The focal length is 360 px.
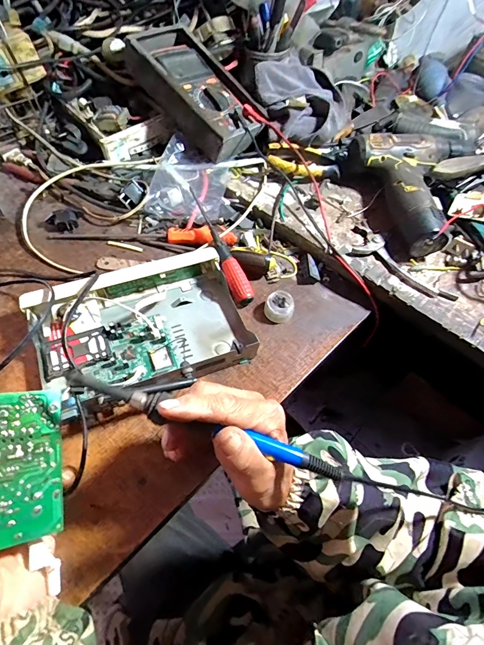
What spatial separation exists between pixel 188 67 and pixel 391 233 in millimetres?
399

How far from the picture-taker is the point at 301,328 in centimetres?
43.2

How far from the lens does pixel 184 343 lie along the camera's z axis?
0.404m

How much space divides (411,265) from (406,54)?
0.764 meters

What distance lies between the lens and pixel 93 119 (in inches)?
21.76

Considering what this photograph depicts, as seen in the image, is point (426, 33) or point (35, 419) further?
point (426, 33)

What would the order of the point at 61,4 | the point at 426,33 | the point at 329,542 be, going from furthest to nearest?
the point at 426,33 > the point at 61,4 > the point at 329,542

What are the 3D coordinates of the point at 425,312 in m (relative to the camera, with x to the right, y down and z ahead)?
(0.216, -0.011, 0.420)

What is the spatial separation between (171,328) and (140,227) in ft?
0.568

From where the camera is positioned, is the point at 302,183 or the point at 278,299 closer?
the point at 278,299

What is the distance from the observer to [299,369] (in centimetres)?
40.2

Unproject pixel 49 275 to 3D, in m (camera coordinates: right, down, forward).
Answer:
(-0.239, -0.058, 0.443)

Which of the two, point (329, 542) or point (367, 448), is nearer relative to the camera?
point (329, 542)

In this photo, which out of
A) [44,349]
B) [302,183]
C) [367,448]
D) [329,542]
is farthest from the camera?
[367,448]

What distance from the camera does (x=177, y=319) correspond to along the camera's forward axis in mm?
420

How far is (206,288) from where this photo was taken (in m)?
0.451

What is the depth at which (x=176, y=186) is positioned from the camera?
19.86 inches

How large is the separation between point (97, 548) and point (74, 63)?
0.677m

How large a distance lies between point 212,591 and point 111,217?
19.78 inches

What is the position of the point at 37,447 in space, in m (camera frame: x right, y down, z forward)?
(-0.152, 0.093, 0.265)

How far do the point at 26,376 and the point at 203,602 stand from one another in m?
0.345

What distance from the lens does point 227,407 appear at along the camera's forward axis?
0.825ft

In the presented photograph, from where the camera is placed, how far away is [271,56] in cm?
62.0
